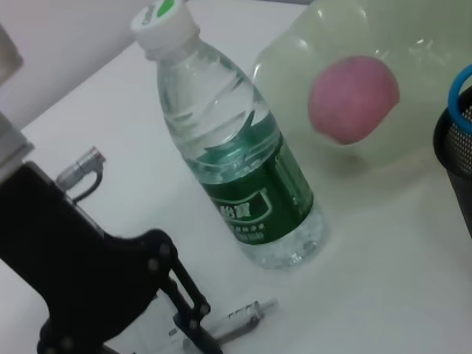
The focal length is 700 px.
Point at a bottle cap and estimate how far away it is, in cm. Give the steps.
Pixel: (163, 24)
Endpoints: (138, 41), (187, 10)
Size in pixels = √((187 − 138)² + (41 − 10)²) = 58 px
True size ≈ 3.0 cm
Distance from the camera = focal length × true size / size in pixels = 700 × 3.0 / 58 = 36.2 cm
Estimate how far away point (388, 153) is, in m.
0.475
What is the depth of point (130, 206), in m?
0.601
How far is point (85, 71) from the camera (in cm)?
86.6
